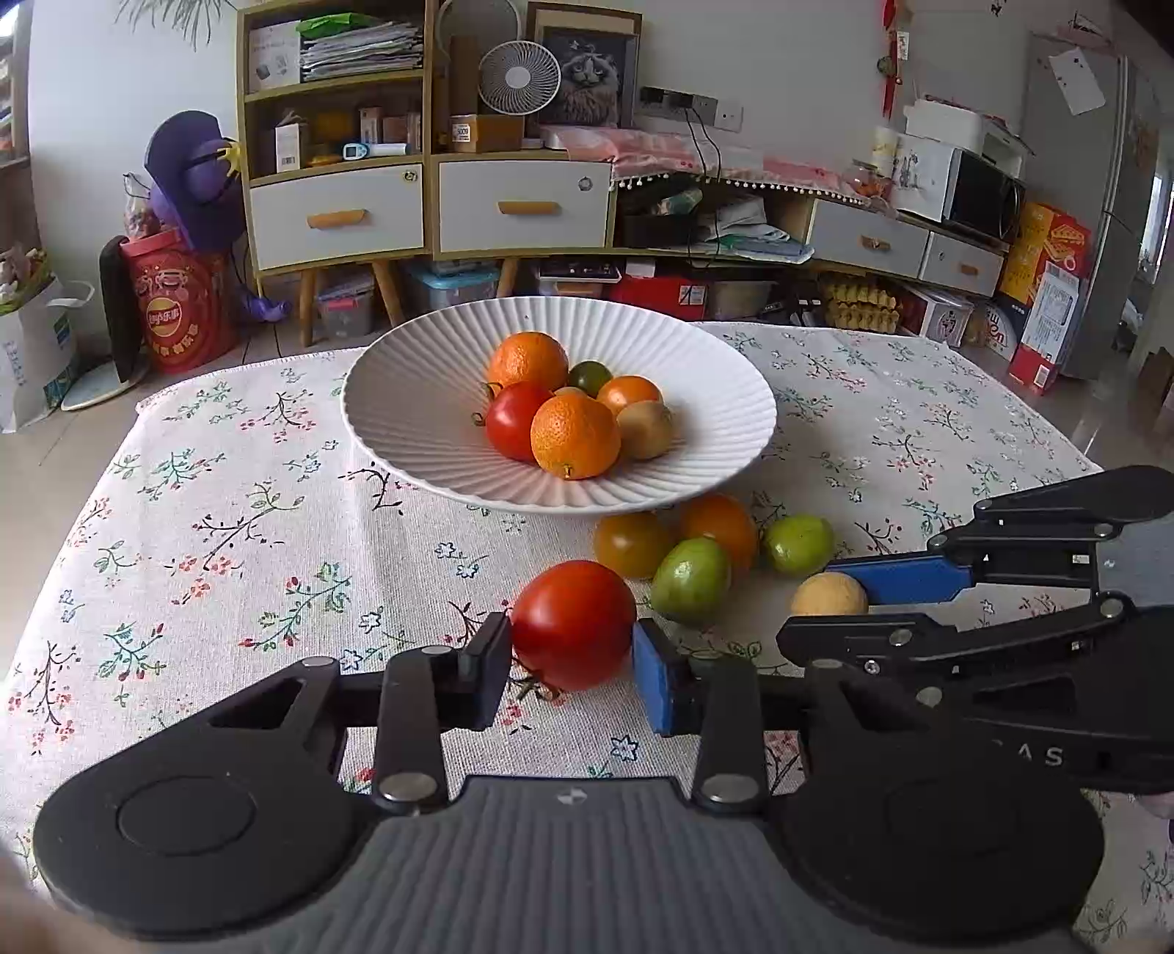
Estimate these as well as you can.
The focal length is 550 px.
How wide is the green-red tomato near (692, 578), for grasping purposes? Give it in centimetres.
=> roughly 2.6 centimetres
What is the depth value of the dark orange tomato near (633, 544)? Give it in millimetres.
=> roughly 200 millimetres
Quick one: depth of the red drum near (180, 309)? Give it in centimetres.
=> roughly 90.9 centimetres
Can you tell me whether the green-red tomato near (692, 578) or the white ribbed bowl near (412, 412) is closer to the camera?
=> the green-red tomato
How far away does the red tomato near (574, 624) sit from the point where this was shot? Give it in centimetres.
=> roughly 14.0 centimetres
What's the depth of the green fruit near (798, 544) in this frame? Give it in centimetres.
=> roughly 20.0 centimetres
